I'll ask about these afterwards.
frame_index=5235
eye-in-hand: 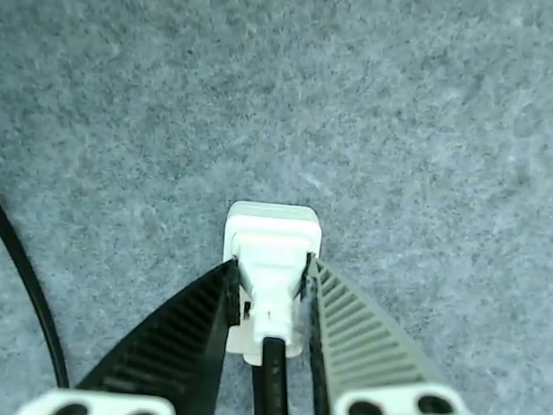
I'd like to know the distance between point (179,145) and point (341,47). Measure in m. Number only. 0.051
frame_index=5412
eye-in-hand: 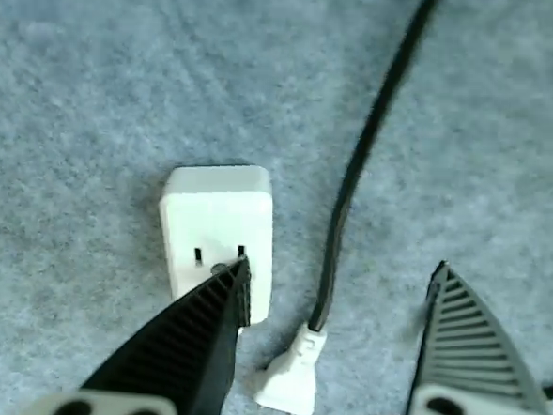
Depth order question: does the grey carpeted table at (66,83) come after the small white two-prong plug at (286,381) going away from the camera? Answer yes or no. No
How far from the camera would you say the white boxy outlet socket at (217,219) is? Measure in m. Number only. 0.120
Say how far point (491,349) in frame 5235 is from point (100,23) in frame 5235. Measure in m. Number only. 0.154
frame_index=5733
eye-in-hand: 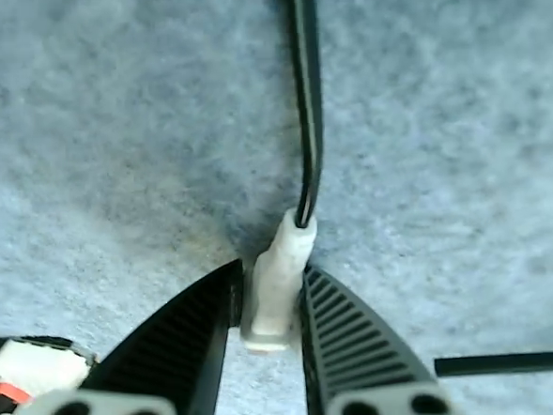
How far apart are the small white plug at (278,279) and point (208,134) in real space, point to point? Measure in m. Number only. 0.042
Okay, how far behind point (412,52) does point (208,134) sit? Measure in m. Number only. 0.021
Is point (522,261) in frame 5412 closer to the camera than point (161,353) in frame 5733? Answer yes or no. No
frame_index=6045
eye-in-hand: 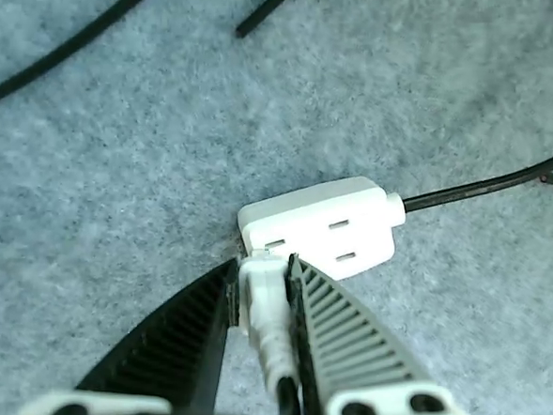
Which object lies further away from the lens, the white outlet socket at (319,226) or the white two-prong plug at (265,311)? white outlet socket
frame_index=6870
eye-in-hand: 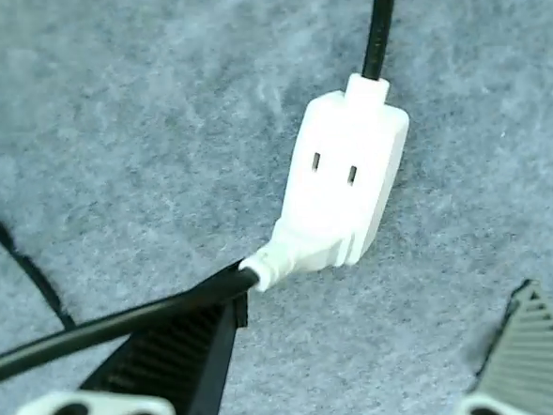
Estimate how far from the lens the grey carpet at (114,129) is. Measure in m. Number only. 0.141
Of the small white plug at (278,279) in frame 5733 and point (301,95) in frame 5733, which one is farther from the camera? small white plug at (278,279) in frame 5733
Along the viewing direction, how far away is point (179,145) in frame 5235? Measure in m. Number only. 0.120
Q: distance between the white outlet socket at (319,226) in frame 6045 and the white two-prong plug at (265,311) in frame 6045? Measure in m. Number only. 0.040
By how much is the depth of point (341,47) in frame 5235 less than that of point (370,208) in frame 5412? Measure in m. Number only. 0.020
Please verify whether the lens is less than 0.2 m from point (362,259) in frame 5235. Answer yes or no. Yes
